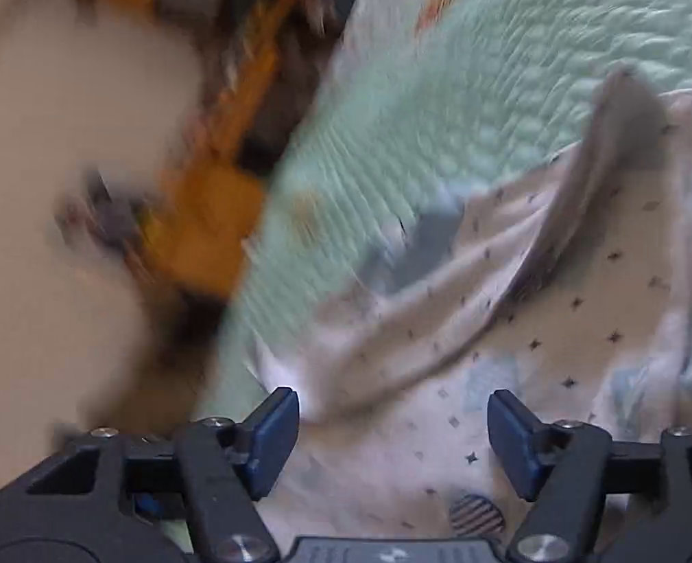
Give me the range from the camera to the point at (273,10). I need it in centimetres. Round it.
around 208 cm
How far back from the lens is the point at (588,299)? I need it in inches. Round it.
around 6 in
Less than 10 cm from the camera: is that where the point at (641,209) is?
no
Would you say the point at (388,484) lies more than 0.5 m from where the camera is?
no
